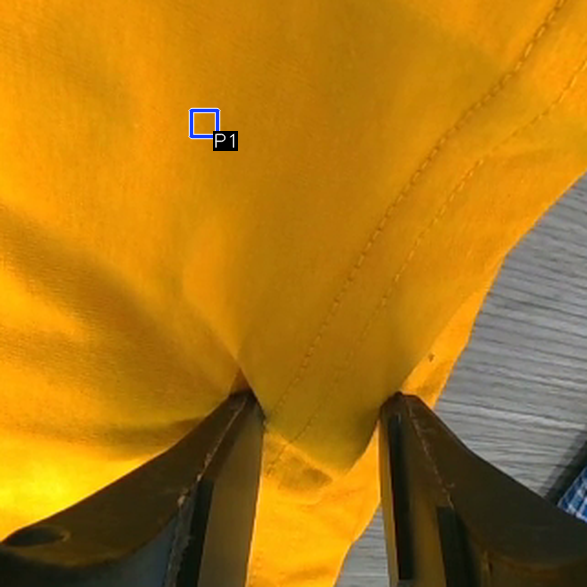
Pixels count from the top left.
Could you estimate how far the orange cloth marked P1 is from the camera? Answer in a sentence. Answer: The distance between the lens and the orange cloth marked P1 is 108 mm.
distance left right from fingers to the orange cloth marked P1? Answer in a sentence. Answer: I need to move sideways to line up with the orange cloth marked P1, and the move is 17 mm to the left.
